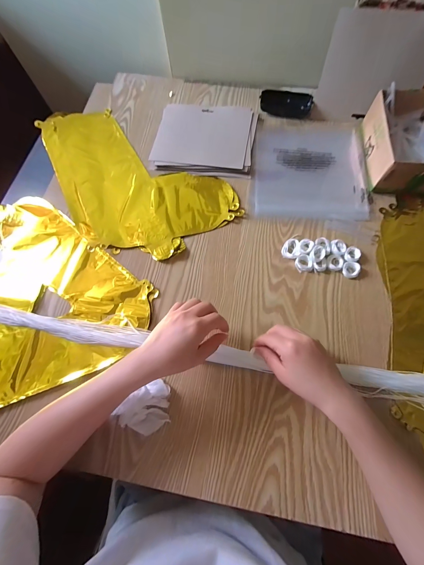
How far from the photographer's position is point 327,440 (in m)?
0.33

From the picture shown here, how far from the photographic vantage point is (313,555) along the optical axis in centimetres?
41.3

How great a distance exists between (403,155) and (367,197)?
107 millimetres

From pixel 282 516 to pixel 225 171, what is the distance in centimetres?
55.0

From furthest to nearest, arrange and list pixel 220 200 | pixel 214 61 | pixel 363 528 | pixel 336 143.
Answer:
pixel 214 61 → pixel 336 143 → pixel 220 200 → pixel 363 528

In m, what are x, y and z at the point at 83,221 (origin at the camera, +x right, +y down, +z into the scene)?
(-0.239, -0.114, 0.463)

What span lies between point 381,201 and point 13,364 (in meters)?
0.68

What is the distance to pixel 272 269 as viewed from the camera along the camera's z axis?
0.42m

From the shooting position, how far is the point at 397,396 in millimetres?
339

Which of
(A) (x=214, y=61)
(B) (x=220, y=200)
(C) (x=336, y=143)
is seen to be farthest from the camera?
(A) (x=214, y=61)

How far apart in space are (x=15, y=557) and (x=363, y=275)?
51.7cm

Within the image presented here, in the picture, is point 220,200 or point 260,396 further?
point 220,200

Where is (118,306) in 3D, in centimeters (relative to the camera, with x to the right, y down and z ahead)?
(-15.3, 3.9, 40.4)

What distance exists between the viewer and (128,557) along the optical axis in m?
0.25

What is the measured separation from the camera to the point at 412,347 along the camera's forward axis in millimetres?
367

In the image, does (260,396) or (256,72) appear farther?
(256,72)

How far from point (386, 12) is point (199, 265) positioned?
556 mm

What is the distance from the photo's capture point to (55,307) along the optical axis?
16.38 inches

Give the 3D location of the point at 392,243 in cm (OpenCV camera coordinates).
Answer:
(31.2, -6.8, 42.9)

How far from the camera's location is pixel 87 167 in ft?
1.70

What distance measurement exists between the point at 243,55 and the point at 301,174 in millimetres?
350

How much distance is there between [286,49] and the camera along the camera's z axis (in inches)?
22.36

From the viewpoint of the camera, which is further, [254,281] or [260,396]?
[254,281]
